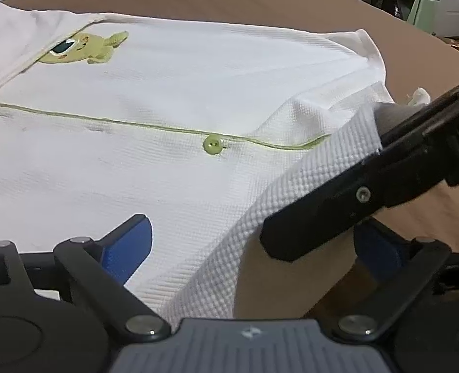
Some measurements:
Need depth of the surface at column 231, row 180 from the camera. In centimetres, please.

30.6 centimetres

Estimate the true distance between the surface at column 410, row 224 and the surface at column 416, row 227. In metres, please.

0.007 metres

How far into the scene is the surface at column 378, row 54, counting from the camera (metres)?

0.520 metres

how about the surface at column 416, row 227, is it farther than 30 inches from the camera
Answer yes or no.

No

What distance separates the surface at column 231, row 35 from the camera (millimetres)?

525 millimetres

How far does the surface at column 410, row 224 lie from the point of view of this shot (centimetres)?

31.4 centimetres

